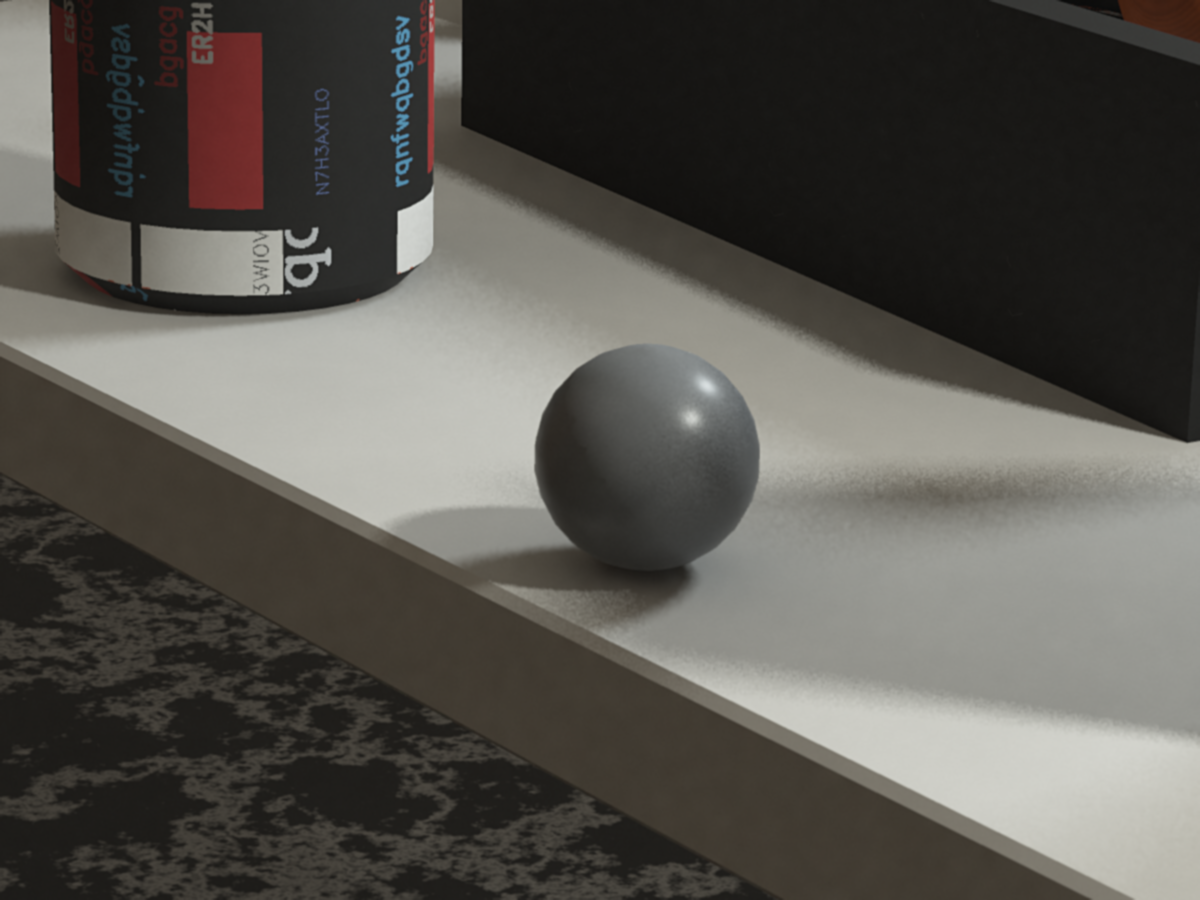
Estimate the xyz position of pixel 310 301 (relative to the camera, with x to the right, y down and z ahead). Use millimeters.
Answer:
(-63, -32, 813)

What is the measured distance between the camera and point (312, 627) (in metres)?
0.704

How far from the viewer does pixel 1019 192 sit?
2.548ft

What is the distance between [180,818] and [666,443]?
1.831 metres

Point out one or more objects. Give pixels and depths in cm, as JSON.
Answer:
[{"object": "ball", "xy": [647, 457], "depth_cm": 64.1}]

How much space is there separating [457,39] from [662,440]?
464mm

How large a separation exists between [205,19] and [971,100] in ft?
0.529

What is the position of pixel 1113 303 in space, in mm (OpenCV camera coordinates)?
(103, -29, 755)

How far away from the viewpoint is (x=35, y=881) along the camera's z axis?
2339mm

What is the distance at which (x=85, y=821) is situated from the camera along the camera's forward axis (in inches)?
95.58

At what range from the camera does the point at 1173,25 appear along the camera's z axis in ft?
2.677

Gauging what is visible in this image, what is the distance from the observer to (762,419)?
2.459 ft

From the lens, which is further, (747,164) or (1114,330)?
(747,164)

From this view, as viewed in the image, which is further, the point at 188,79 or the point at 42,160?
the point at 42,160

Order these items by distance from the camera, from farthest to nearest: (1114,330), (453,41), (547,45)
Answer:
(453,41), (547,45), (1114,330)

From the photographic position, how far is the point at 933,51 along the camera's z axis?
796mm

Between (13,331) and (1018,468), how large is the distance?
220 mm

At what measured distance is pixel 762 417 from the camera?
75.1cm
